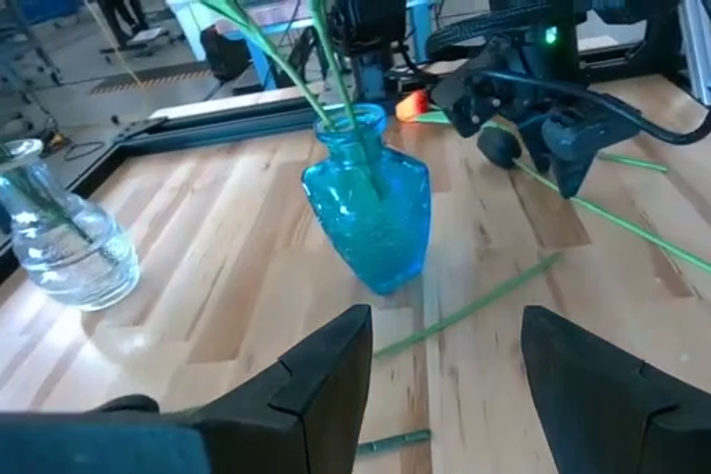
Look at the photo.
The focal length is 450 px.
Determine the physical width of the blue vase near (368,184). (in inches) 3.0 inches
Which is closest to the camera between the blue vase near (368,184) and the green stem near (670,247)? The blue vase
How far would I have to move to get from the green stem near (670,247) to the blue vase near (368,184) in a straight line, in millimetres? 225 millimetres
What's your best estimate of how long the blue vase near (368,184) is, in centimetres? 12.6 centimetres
